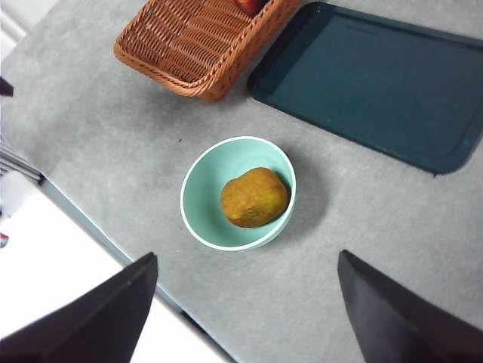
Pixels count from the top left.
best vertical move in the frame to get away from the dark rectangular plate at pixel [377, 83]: down
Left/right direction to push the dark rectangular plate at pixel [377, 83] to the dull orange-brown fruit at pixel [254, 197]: left.
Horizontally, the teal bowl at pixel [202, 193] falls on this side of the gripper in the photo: left
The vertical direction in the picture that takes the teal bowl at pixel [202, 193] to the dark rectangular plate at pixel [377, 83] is up.
